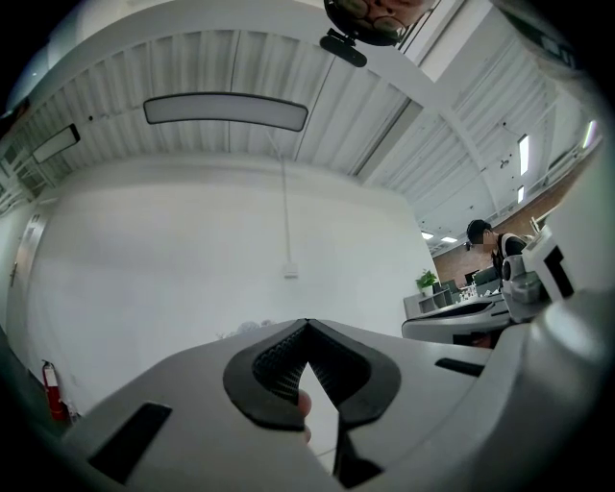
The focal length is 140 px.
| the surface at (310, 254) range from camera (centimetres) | 106.7 |
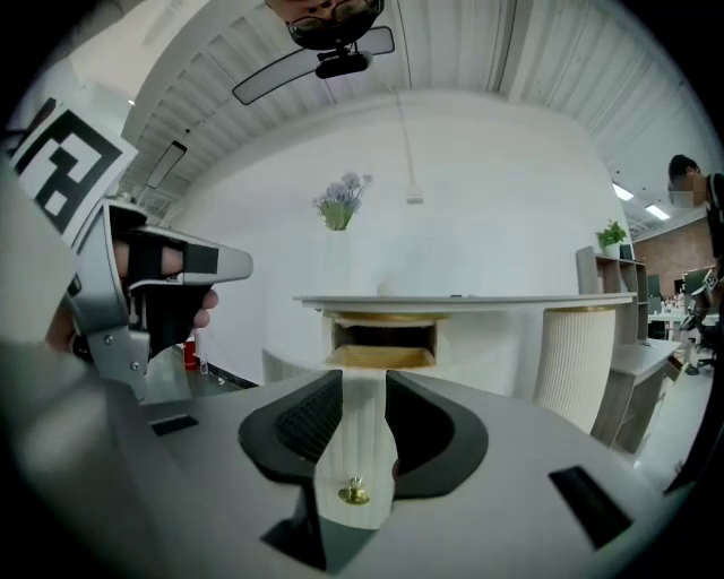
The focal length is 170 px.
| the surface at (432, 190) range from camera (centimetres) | 87.4 |
